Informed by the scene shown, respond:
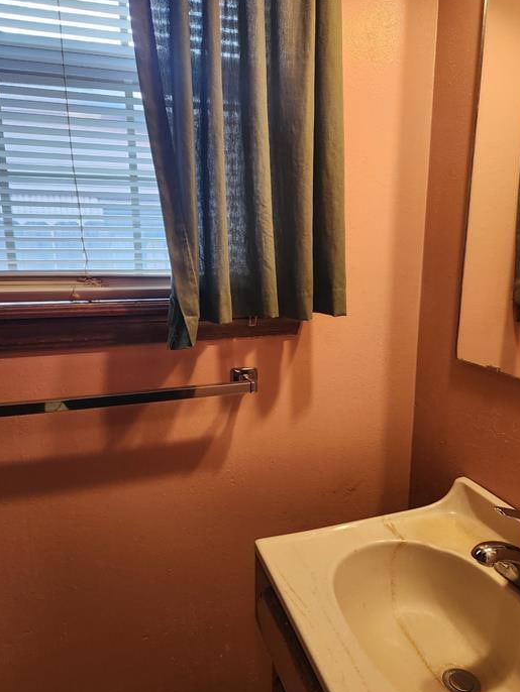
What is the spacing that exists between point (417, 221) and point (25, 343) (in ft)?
2.87

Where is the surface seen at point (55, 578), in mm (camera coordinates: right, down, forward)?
(-439, 500, 1017)

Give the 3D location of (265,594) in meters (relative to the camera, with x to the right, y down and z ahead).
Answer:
(0.01, 0.45, 0.86)

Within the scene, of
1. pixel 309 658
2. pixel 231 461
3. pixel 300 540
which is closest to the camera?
pixel 309 658

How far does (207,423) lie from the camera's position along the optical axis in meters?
1.05

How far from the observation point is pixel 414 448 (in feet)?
3.92

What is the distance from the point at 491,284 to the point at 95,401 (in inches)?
31.2

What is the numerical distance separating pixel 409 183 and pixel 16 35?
820mm

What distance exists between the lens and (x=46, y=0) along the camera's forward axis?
0.87m

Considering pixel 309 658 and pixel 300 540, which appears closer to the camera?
pixel 309 658

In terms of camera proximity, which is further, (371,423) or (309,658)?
(371,423)

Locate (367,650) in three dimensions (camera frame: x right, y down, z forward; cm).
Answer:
(18, 51, 78)

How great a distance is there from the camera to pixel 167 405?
1017 millimetres

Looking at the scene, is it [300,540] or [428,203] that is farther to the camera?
[428,203]

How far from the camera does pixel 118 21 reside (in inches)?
35.7

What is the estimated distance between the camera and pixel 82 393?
958mm

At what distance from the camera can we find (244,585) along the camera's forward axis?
3.83 ft

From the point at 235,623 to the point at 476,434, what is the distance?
0.75 meters

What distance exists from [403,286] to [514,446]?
0.43m

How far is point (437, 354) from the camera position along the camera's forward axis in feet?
3.57

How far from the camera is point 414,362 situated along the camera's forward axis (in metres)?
1.16

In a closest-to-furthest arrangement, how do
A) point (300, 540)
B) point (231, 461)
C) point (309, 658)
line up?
point (309, 658), point (300, 540), point (231, 461)

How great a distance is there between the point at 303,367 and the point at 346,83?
0.61 meters
